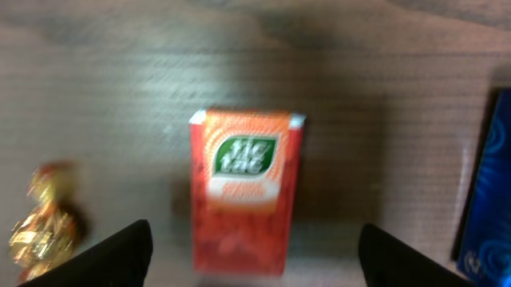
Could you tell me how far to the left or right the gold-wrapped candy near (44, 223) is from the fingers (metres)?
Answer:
left: 0.082 metres
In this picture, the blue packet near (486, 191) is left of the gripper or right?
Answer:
right
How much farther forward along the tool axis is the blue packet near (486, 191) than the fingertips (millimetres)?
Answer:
about 16 millimetres
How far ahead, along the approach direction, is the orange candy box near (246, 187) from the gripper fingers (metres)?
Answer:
about 0.006 metres
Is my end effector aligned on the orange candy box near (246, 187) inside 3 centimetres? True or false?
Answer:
true
